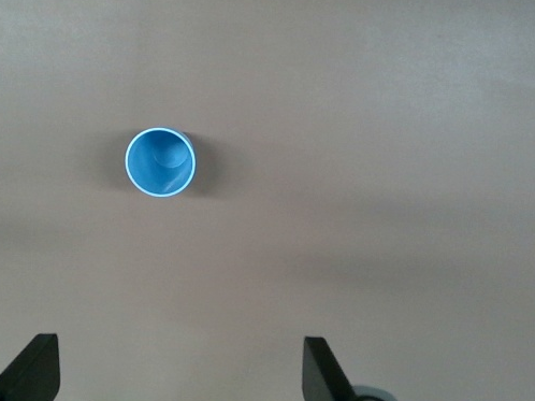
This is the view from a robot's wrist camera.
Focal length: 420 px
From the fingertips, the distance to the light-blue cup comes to four hundred nineteen millimetres.
